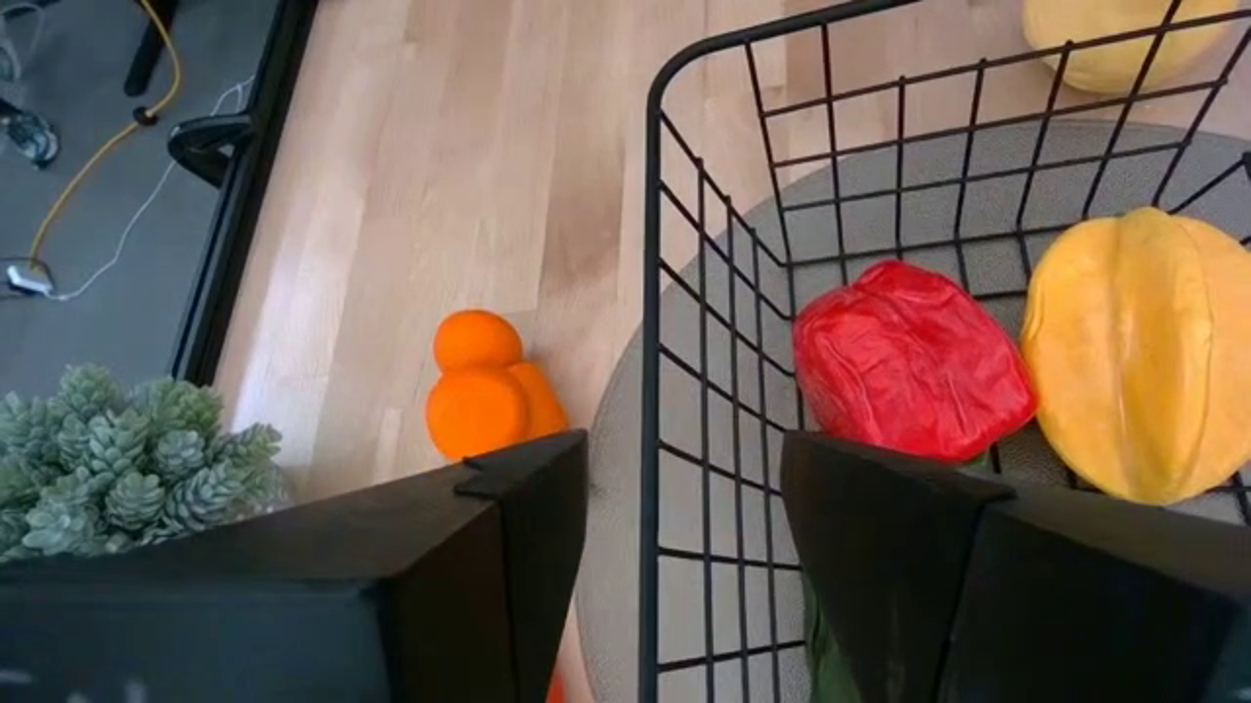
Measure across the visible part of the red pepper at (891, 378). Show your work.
Actual size: about 7.1 cm
Opposite edges: (816, 422), (994, 320)
Size in the image = sqrt((994 - 816)^2 + (422 - 320)^2) = 205 px
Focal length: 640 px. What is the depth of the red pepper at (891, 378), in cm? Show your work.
Depth = focal length * actual size / size in the image = 640 * 7.1 / 205 = 22.2 cm
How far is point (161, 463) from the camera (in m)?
0.28
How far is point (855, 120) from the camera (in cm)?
33.3
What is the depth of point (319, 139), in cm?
48.9
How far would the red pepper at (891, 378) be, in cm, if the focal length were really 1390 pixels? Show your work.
Depth = focal length * actual size / size in the image = 1390 * 7.1 / 205 = 48.1 cm
